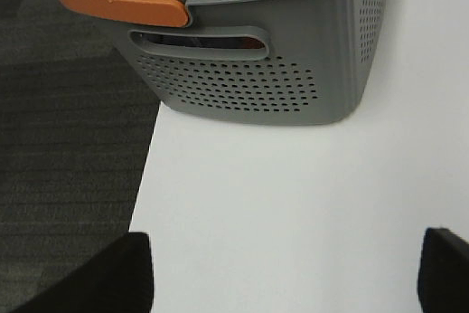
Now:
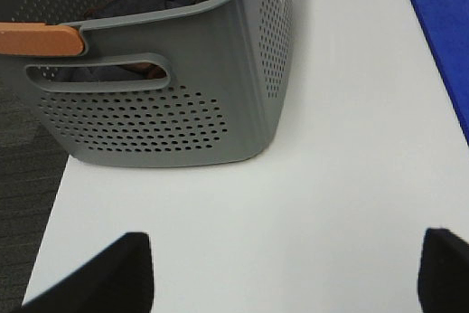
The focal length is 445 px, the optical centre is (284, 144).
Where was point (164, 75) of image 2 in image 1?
[262, 46]
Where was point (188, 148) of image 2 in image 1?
[276, 110]
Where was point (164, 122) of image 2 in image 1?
[256, 87]
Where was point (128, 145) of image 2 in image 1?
[219, 102]
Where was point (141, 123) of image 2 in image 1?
[234, 86]
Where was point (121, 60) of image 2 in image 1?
[222, 32]
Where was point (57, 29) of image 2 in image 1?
[163, 2]
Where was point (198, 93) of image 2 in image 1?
[293, 64]
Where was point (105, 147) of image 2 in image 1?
[197, 101]
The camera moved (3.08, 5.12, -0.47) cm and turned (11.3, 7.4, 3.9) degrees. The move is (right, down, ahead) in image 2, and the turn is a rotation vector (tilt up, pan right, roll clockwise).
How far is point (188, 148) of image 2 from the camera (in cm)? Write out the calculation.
Match in image 1: (276, 110)
Lens distortion: small
Without the rotation = (276, 110) rotated by (-11.3, -7.4, -3.9) degrees = (218, 201)
Shift in y = 201 - 148 = 53 px
Pixels from centre = 201 - 144 = 57 px
Depth = (focal length * move down - pixels from centre * move ahead) / shift = (445 * 5.12 - 57 * (-0.47)) / 53 = (2278.4 - (-26.79)) / 53 = 2305.19 / 53 = 43.5 cm
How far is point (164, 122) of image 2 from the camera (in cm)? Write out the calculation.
Match in image 1: (256, 87)
Lens distortion: small
Without the rotation = (256, 87) rotated by (-11.3, -7.4, -3.9) degrees = (197, 179)
Shift in y = 179 - 122 = 57 px
Pixels from centre = 179 - 144 = 35 px
Depth = (focal length * move down - pixels from centre * move ahead) / shift = (445 * 5.12 - 35 * (-0.47)) / 57 = (2278.4 - (-16.45)) / 57 = 2294.85 / 57 = 40.3 cm
